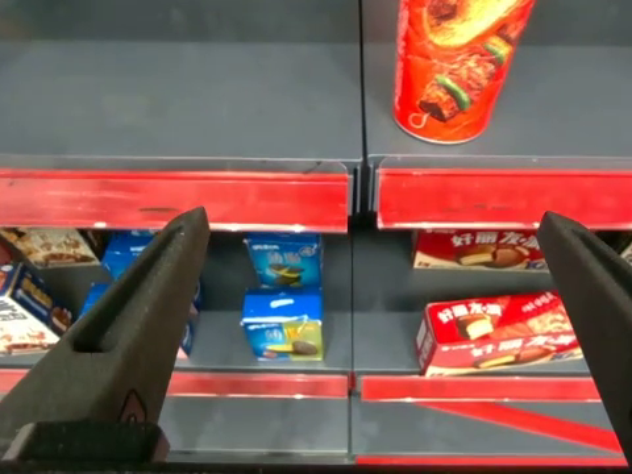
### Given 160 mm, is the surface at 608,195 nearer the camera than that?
No.

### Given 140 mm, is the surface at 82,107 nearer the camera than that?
No.

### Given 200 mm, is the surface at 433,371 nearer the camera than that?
No.

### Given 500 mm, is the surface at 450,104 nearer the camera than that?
Yes.

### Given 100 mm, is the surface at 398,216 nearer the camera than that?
No.

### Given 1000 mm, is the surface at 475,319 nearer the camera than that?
Yes.

